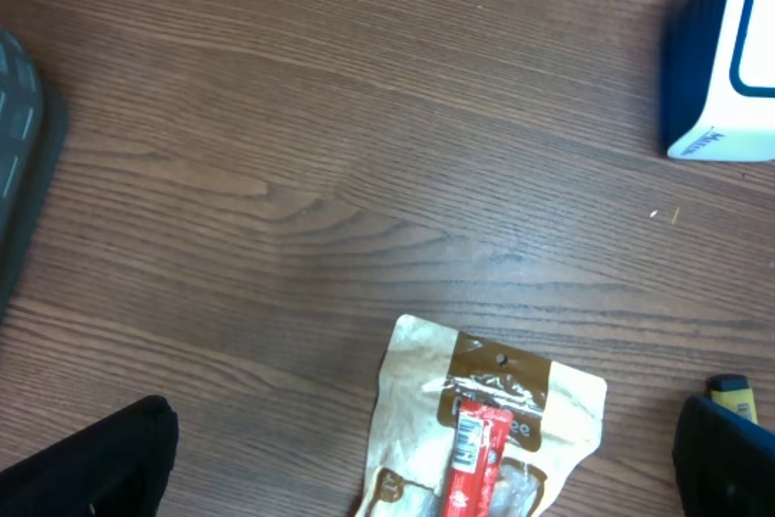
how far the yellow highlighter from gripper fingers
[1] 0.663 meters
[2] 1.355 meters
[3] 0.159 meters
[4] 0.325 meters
4

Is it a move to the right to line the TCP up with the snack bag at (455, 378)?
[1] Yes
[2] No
1

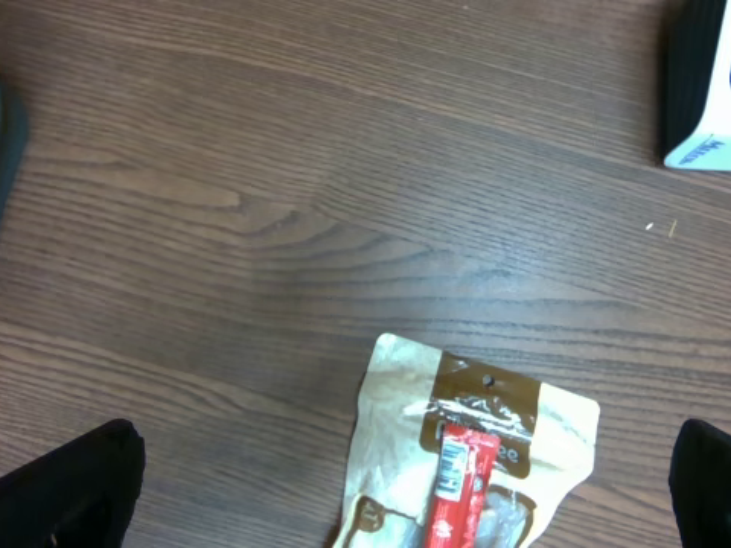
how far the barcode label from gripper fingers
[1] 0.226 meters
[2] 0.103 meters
1

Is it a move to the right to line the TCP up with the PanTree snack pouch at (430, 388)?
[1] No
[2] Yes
2

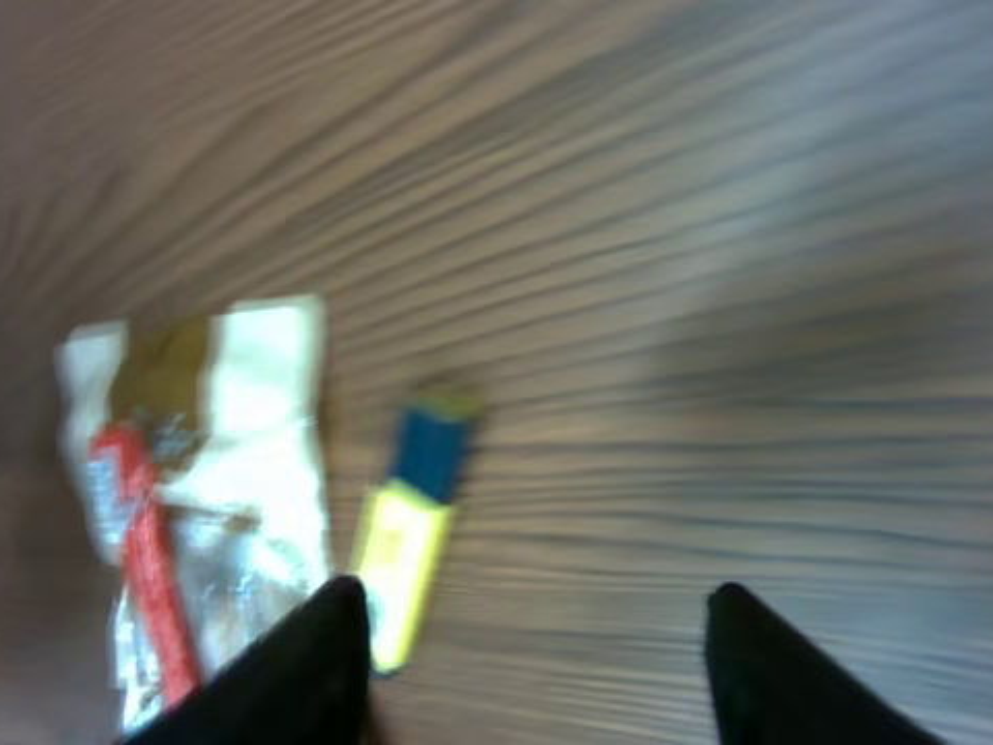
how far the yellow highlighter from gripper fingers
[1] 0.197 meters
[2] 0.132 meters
2

